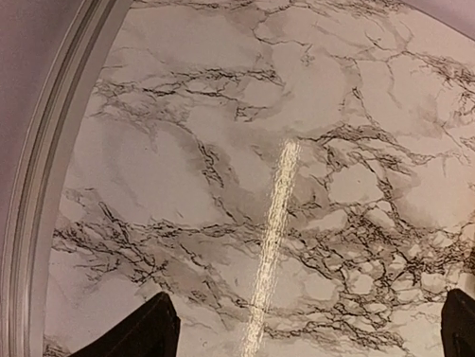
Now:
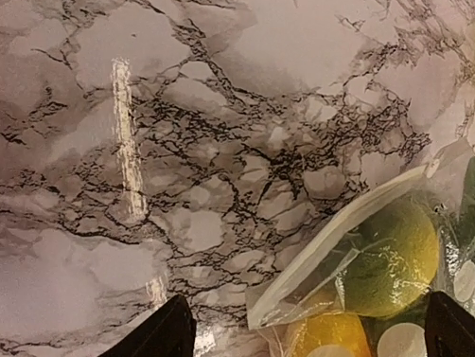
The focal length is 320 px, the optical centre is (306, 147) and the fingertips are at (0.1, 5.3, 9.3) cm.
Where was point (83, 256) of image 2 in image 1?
[303, 275]
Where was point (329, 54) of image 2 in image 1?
[457, 207]
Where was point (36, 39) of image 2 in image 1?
[312, 170]
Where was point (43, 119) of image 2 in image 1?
[308, 209]
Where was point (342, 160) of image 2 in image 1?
[447, 272]
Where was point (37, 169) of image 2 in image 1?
[298, 230]
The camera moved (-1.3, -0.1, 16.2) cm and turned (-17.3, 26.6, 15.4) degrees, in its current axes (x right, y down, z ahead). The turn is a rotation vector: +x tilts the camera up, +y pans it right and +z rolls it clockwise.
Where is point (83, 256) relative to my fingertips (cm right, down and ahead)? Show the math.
Match in image 1: (303, 275)
Lens distortion: too large to triangulate
Estimated depth ≈ 11.1 cm
Right of the camera ≈ -9.7 cm
Down from the camera ≈ 4.7 cm
Offset = (right, down, depth) − fingertips = (-9.7, 4.7, 11.1) − (0.1, 5.3, 9.3) = (-9.8, -0.6, 1.8) cm
If I closed now, would that point be between the fingertips? no
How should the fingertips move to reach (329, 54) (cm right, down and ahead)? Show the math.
Match in image 1: (457, 207)
Lens distortion: too large to triangulate
Estimated depth ≈ 22.1 cm
Right of the camera ≈ 1.7 cm
Down from the camera ≈ -6.6 cm
Offset = (right, down, depth) − fingertips = (1.7, -6.6, 22.1) − (0.1, 5.3, 9.3) = (1.6, -11.9, 12.8) cm
If I closed now, would that point be between the fingertips? no
